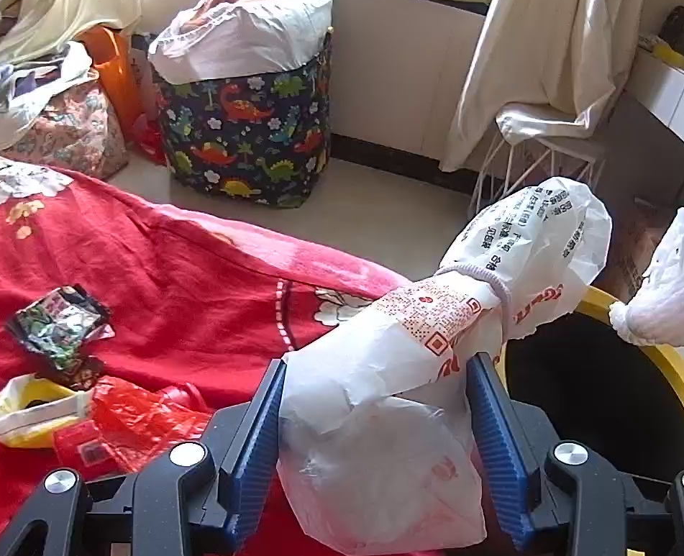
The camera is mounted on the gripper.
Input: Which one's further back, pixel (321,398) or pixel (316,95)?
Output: pixel (316,95)
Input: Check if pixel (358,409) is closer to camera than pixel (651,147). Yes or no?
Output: yes
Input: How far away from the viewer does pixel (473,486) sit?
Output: 4.2 inches
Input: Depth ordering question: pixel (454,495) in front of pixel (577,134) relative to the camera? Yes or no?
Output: yes
